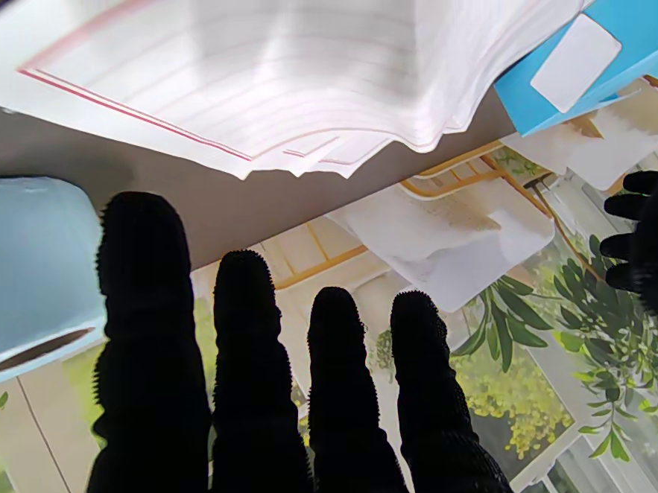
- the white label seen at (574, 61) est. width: 1.6 inches
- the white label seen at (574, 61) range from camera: 12.7 inches
